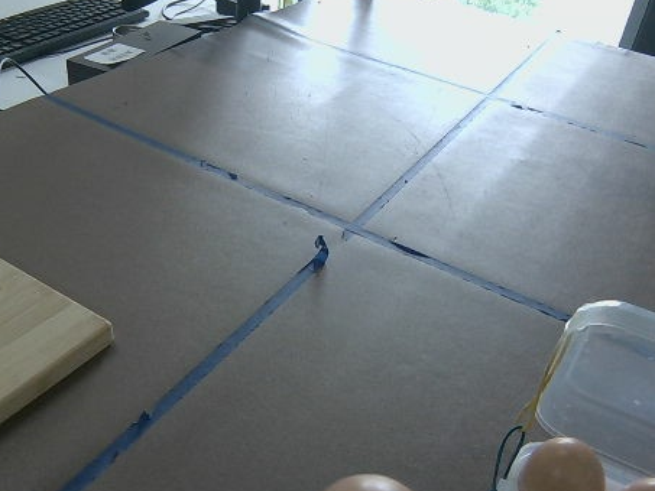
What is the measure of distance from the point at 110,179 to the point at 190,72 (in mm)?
284

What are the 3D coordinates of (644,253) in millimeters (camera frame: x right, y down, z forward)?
(300, 8, 639)

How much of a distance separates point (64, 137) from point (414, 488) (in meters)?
0.500

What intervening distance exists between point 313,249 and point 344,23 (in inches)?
25.39

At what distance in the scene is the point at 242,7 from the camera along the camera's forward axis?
1146 mm

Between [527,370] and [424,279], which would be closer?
[527,370]

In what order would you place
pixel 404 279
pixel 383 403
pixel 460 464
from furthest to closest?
pixel 404 279, pixel 383 403, pixel 460 464

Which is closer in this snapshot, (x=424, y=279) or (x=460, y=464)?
(x=460, y=464)

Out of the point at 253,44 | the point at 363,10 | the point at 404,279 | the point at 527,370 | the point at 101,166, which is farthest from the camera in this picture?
the point at 363,10

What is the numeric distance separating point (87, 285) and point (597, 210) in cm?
50.2

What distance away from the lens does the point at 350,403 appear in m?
0.442

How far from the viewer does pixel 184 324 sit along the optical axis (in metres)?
0.484

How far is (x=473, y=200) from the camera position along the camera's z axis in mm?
681

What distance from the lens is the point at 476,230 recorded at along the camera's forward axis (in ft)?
2.084

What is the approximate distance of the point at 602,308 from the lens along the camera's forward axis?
0.335 meters

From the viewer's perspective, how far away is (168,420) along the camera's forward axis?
1.356 feet

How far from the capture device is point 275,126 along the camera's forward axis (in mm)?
765

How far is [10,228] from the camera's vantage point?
550mm

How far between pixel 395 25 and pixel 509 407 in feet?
2.721

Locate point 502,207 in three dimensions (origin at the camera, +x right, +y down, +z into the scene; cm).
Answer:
(17.6, -3.9, 67.7)

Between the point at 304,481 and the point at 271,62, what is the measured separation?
66.2 centimetres

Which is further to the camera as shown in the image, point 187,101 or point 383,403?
point 187,101

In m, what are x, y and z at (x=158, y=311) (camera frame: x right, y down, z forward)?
(-0.124, 0.048, 0.492)
